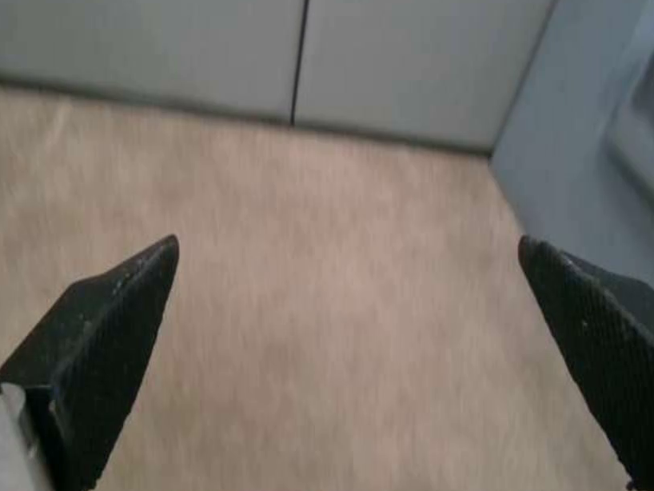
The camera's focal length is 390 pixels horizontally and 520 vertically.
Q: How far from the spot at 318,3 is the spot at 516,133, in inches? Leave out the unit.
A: 15.5
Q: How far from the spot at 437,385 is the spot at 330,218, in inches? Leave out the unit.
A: 9.6
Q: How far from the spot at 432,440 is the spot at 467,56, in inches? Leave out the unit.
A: 20.2
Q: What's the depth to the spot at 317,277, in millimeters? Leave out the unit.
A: 526
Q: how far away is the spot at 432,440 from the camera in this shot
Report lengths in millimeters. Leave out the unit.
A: 419
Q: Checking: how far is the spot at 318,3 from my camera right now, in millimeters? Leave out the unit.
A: 619
